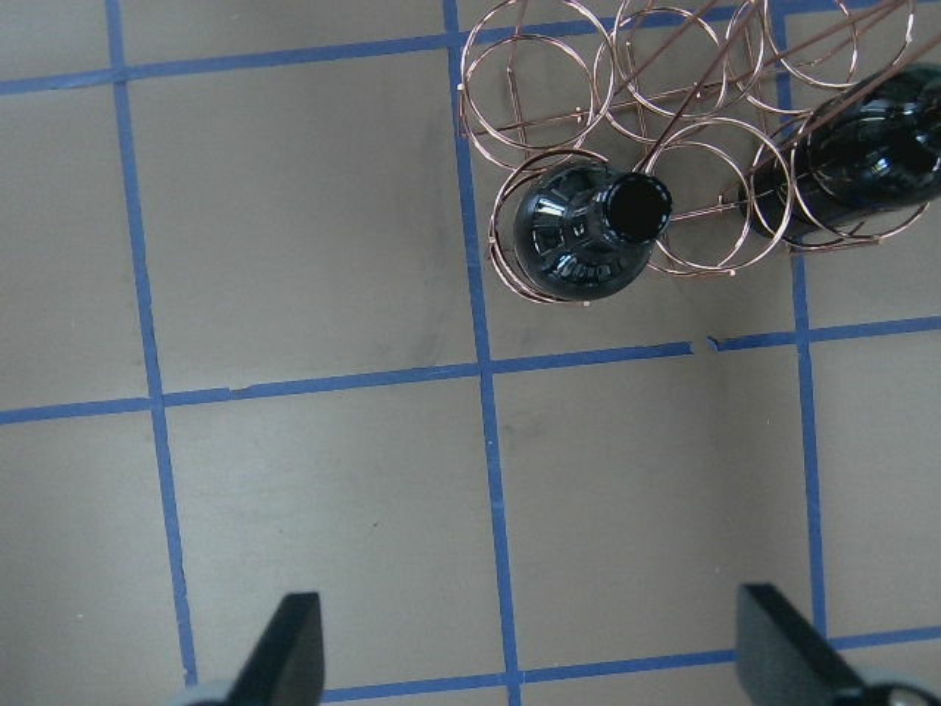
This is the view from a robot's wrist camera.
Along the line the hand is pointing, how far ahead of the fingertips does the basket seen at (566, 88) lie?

0.356 m

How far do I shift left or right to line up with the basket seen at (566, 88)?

right 0.054 m

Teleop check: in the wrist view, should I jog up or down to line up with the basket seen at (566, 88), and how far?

up 0.219 m

